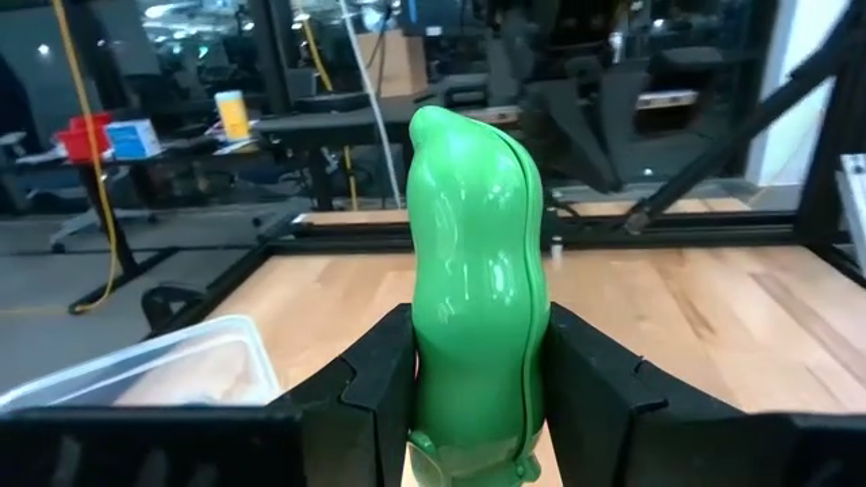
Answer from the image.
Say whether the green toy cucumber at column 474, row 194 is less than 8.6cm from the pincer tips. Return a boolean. True
